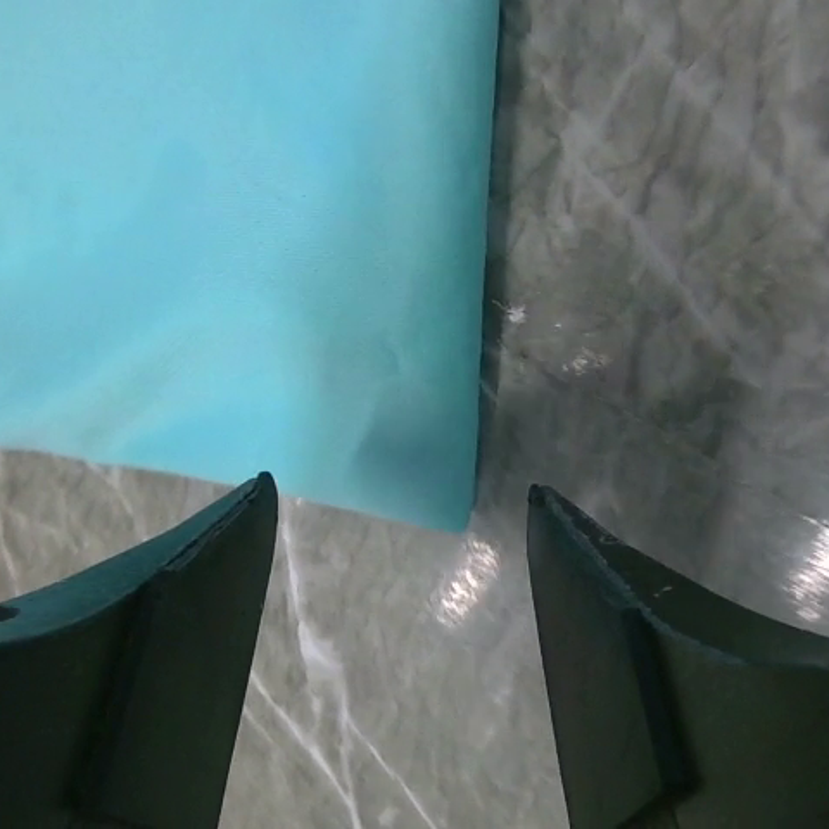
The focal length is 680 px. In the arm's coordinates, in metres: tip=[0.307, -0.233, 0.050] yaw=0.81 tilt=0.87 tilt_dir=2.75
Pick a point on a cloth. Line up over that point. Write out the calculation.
Cloth: pixel (182, 228)
Where the gripper would land: (459, 475)
Offset right in the image ≈ -0.082 m
Offset up in the image ≈ 0.069 m
Image right, in the arm's axes = (cos(yaw), sin(yaw)) = (cos(0.81), sin(0.81)) = (0.689, 0.724)
Image up, in the arm's axes = (-sin(yaw), cos(yaw)) = (-0.724, 0.689)
Move = offset right × image right + offset up × image up = -0.082 × (0.689, 0.724) + 0.069 × (-0.724, 0.689) = (-0.106, -0.012) m
New position = tip + move = (0.307, -0.233) + (-0.106, -0.012) = (0.201, -0.245) m
Length of the move = √((-0.106)² + (-0.012)²) = 0.107 m
Lined up before the move (within 0.02 m)? 0.107 ≥ 0.02, so no
